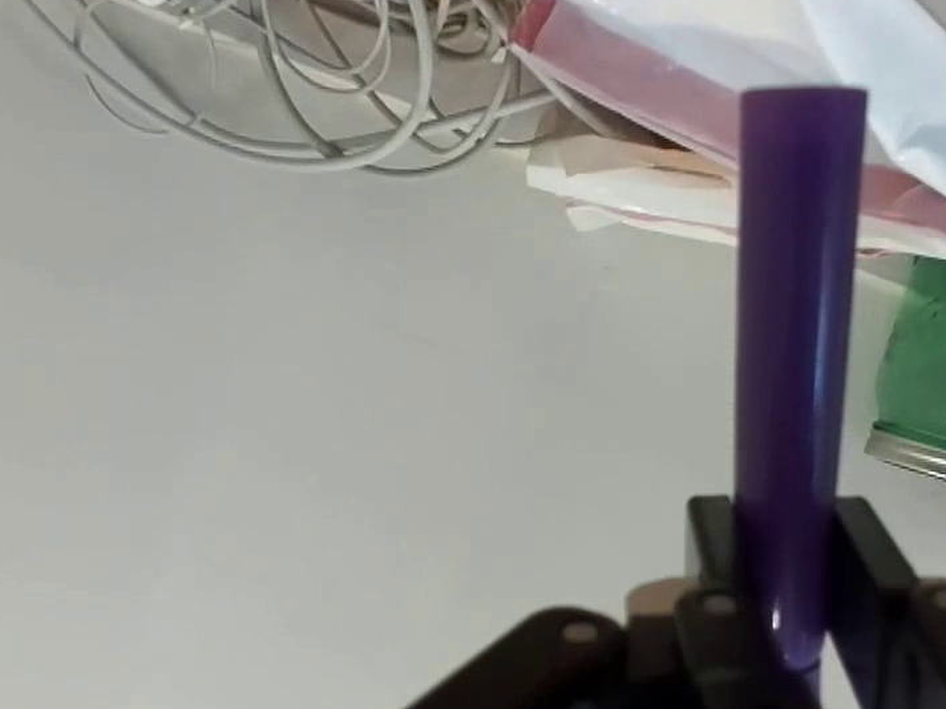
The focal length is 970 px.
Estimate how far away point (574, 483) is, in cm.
60.1
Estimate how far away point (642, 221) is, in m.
0.56
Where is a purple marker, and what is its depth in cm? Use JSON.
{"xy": [801, 122], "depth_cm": 12.9}
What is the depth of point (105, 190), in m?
0.54
